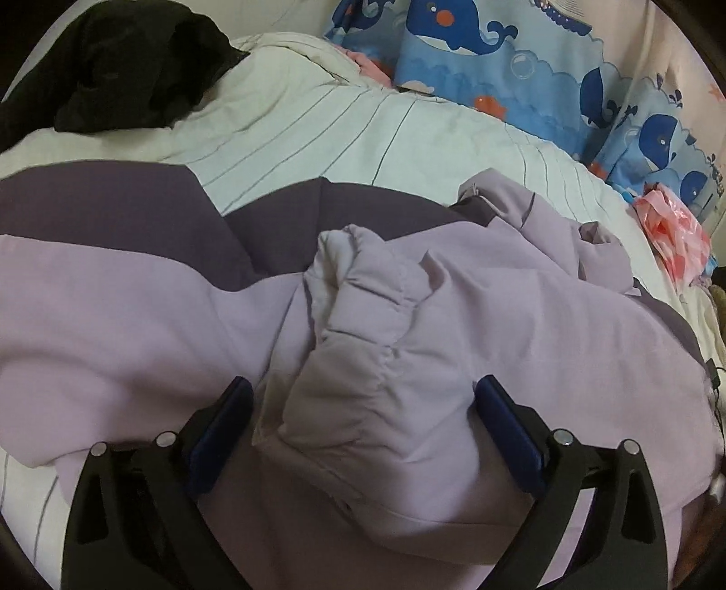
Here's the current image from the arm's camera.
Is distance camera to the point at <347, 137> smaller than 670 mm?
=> yes
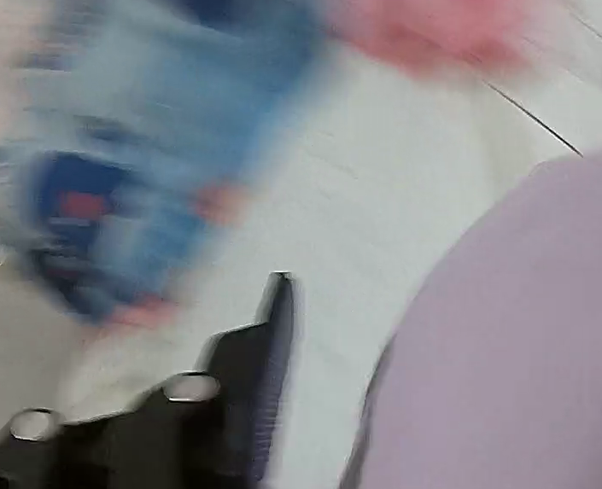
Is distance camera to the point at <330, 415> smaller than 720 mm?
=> yes
